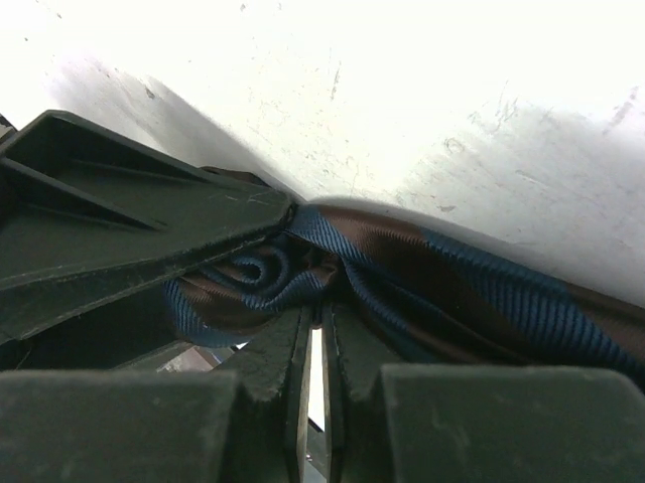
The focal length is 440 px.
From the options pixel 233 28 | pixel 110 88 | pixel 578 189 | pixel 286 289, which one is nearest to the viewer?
pixel 578 189

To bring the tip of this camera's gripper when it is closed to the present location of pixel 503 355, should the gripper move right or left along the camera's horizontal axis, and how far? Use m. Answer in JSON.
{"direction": "right", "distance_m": 0.042}

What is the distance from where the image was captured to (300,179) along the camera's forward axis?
4.97 inches

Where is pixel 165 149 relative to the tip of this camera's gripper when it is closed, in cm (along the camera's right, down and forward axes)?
(-6.3, -5.6, 3.3)

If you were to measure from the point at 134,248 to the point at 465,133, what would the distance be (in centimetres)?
9.2

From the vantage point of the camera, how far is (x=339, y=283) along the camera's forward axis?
0.125m

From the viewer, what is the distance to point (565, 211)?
2.96 inches

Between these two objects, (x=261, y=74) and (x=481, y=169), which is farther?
(x=261, y=74)

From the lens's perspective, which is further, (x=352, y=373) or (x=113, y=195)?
(x=113, y=195)

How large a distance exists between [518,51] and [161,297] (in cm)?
12.4

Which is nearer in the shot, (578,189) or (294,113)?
(578,189)

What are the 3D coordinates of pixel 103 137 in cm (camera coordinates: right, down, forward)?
(-6.8, -3.2, 13.5)

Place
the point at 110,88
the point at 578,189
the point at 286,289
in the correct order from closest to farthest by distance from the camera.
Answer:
the point at 578,189 → the point at 286,289 → the point at 110,88

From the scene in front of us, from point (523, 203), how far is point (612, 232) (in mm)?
15

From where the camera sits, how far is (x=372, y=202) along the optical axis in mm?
110

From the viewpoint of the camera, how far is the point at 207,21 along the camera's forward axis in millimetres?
110

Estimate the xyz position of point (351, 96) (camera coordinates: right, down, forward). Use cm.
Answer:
(0.6, -3.1, 9.3)

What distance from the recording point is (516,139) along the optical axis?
0.240ft

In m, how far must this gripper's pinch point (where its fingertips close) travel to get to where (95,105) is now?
0.148

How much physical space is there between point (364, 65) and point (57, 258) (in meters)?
0.095

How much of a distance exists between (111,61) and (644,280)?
7.02 inches

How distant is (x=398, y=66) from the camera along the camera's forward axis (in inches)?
3.14

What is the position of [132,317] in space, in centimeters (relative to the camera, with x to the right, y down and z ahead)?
(-6.3, 2.5, 14.6)

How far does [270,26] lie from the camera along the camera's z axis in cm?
9.6

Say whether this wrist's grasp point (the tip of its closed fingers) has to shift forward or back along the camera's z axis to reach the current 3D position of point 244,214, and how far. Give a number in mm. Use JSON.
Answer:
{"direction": "back", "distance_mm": 18}

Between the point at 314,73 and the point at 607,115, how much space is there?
5.8 cm

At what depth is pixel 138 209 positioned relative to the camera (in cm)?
13.2
